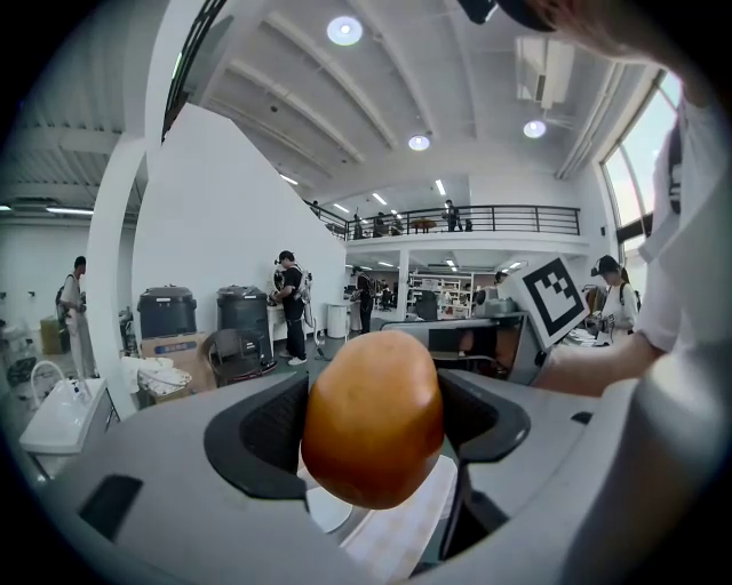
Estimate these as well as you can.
> Where along the depth axis is the surface at [464, 152], counting from the camera? Tell me briefly.
14.5 feet from the camera.
> Tell me if the surface at [373, 197] is beyond 10 feet from the camera. Reply YES or NO.
YES
> Check which of the surface at [420, 182] and the surface at [217, 269] is farther from the camera. Answer in a sentence.
I think the surface at [420, 182].
> Which of these is closer to the viewer: the surface at [239, 350] or the surface at [400, 290]? Tell me briefly.
Should be the surface at [239, 350].
> please estimate depth for the surface at [275, 151]
Answer in a sentence.
It's 16.6 feet away.
> What is the distance between the surface at [239, 350] and the surface at [464, 152], measured point to point? Tell me briefly.
Roughly 24.7 feet.
> How far is the surface at [400, 290] located from the surface at [275, 151]? Tell me briefly.
About 23.1 feet, straight-line.
> How far is the surface at [217, 269] from the surface at [373, 197]? Answer in a sentence.
They're about 24.3 feet apart.
